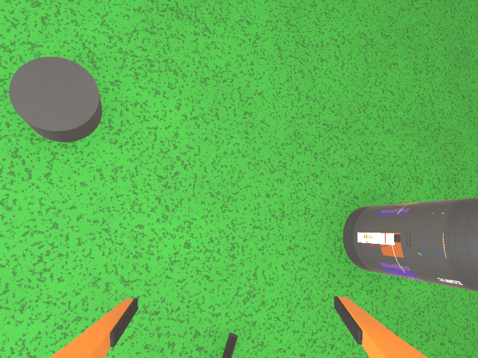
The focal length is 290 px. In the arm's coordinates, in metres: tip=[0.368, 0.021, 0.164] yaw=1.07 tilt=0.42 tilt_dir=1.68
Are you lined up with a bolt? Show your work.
Bolt: pixel (228, 351)
Going straight down, the gripper lands at: (193, 271)
Gap right in the image ≈ 0.026 m
Gap up in the image ≈ -0.061 m
Image right, in the arm's axes = (cos(yaw), sin(yaw)) = (cos(1.07), sin(1.07)) = (0.480, 0.877)
Image up, in the arm's axes = (-sin(yaw), cos(yaw)) = (-0.877, 0.480)
Move = gap right * image right + gap up * image up = 0.026 * (0.480, 0.877) + (-0.061) * (-0.877, 0.480) = (0.066, -0.006) m
Goal = tip + move = (0.368, 0.021) + (0.066, -0.006) = (0.434, 0.015) m
Length of the move = sqrt(0.066^2 + (-0.006)^2) = 0.066 m
Lined up (within 0.02 m)? 0.066 >= 0.02, so no
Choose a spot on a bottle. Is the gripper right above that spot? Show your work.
Bottle: pixel (424, 242)
Going straight down, the gripper lands at: (193, 271)
Gap right in the image ≈ 0.151 m
Gap up in the image ≈ 0.024 m
Image right, in the arm's axes = (cos(yaw), sin(yaw)) = (cos(1.07), sin(1.07)) = (0.480, 0.877)
Image up, in the arm's axes = (-sin(yaw), cos(yaw)) = (-0.877, 0.480)
Move = gap right * image right + gap up * image up = 0.151 * (0.480, 0.877) + 0.024 * (-0.877, 0.480) = (0.051, 0.144) m
Goal = tip + move = (0.368, 0.021) + (0.051, 0.144) = (0.419, 0.165) m
Length of the move = sqrt(0.051^2 + 0.144^2) = 0.153 m
Lined up (within 0.02 m)? 0.153 >= 0.02, so no
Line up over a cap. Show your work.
Cap: pixel (56, 99)
Going straight down, the gripper lands at: (193, 271)
Gap right in the image ≈ -0.101 m
Gap up in the image ≈ 0.122 m
Image right, in the arm's axes = (cos(yaw), sin(yaw)) = (cos(1.07), sin(1.07)) = (0.480, 0.877)
Image up, in the arm's axes = (-sin(yaw), cos(yaw)) = (-0.877, 0.480)
Move = gap right * image right + gap up * image up = -0.101 * (0.480, 0.877) + 0.122 * (-0.877, 0.480) = (-0.155, -0.030) m
Goal = tip + move = (0.368, 0.021) + (-0.155, -0.030) = (0.213, -0.009) m
Length of the move = sqrt((-0.155)^2 + (-0.030)^2) = 0.158 m
Already lined up (within 0.02 m)? 0.158 >= 0.02, so no
